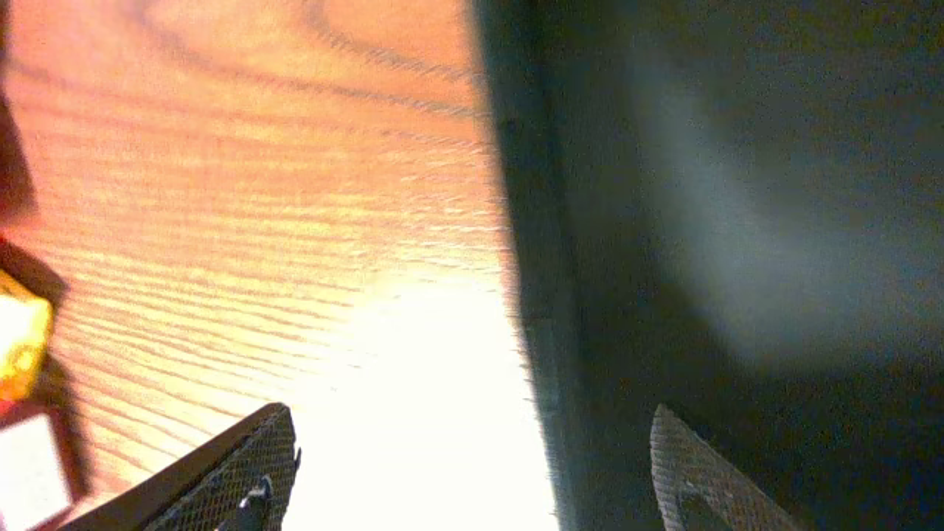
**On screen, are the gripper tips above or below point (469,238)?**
below

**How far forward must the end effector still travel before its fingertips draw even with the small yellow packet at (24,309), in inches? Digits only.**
5.5

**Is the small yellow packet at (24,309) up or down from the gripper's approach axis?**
down

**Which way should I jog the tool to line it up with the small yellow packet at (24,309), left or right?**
left

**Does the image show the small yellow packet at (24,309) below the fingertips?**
no

